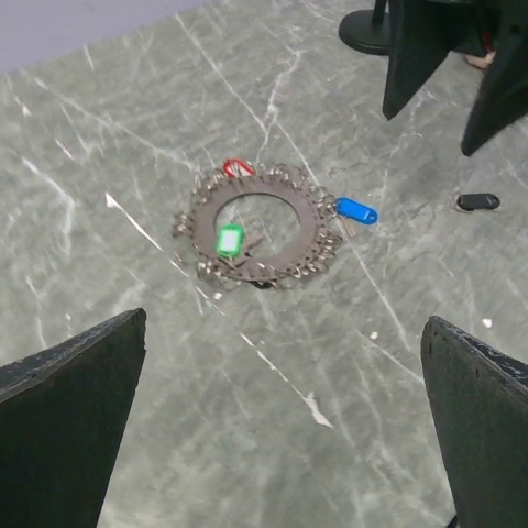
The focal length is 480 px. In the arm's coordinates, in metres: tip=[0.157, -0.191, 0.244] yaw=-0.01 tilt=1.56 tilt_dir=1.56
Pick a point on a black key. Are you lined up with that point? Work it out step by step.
Black key: pixel (477, 202)
Spot straight below the gripper: (269, 498)
Error right in the image ~ 0.210 m
Error up in the image ~ 0.295 m
Image right, in the arm's axes = (cos(yaw), sin(yaw)) = (cos(-0.01), sin(-0.01)) = (1.000, -0.010)
Image up, in the arm's axes = (-sin(yaw), cos(yaw)) = (0.010, 1.000)
Move = error right * image right + error up * image up = 0.210 * (1.000, -0.010) + 0.295 * (0.010, 1.000) = (0.213, 0.293) m
New position = tip + move = (0.157, -0.191) + (0.213, 0.293) = (0.370, 0.102) m
Length of the move = sqrt(0.213**2 + 0.293**2) = 0.362 m
Lined up (within 0.02 m)? 0.362 >= 0.02, so no
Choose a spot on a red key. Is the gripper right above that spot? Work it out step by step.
Red key: pixel (237, 167)
Spot straight below the gripper: (269, 498)
Error right in the image ~ -0.052 m
Error up in the image ~ 0.329 m
Image right, in the arm's axes = (cos(yaw), sin(yaw)) = (cos(-0.01), sin(-0.01)) = (1.000, -0.010)
Image up, in the arm's axes = (-sin(yaw), cos(yaw)) = (0.010, 1.000)
Move = error right * image right + error up * image up = -0.052 * (1.000, -0.010) + 0.329 * (0.010, 1.000) = (-0.049, 0.330) m
New position = tip + move = (0.157, -0.191) + (-0.049, 0.330) = (0.108, 0.139) m
Length of the move = sqrt((-0.049)**2 + 0.330**2) = 0.334 m
Lined up (within 0.02 m)? 0.334 >= 0.02, so no
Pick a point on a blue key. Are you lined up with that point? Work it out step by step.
Blue key: pixel (355, 210)
Spot straight below the gripper: (269, 498)
Error right in the image ~ 0.076 m
Error up in the image ~ 0.275 m
Image right, in the arm's axes = (cos(yaw), sin(yaw)) = (cos(-0.01), sin(-0.01)) = (1.000, -0.010)
Image up, in the arm's axes = (-sin(yaw), cos(yaw)) = (0.010, 1.000)
Move = error right * image right + error up * image up = 0.076 * (1.000, -0.010) + 0.275 * (0.010, 1.000) = (0.079, 0.274) m
New position = tip + move = (0.157, -0.191) + (0.079, 0.274) = (0.236, 0.083) m
Length of the move = sqrt(0.079**2 + 0.274**2) = 0.285 m
Lined up (within 0.02 m)? 0.285 >= 0.02, so no
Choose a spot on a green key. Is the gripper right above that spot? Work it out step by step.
Green key: pixel (229, 240)
Spot straight below the gripper: (269, 498)
Error right in the image ~ -0.049 m
Error up in the image ~ 0.224 m
Image right, in the arm's axes = (cos(yaw), sin(yaw)) = (cos(-0.01), sin(-0.01)) = (1.000, -0.010)
Image up, in the arm's axes = (-sin(yaw), cos(yaw)) = (0.010, 1.000)
Move = error right * image right + error up * image up = -0.049 * (1.000, -0.010) + 0.224 * (0.010, 1.000) = (-0.047, 0.224) m
New position = tip + move = (0.157, -0.191) + (-0.047, 0.224) = (0.110, 0.033) m
Length of the move = sqrt((-0.047)**2 + 0.224**2) = 0.229 m
Lined up (within 0.02 m)? 0.229 >= 0.02, so no
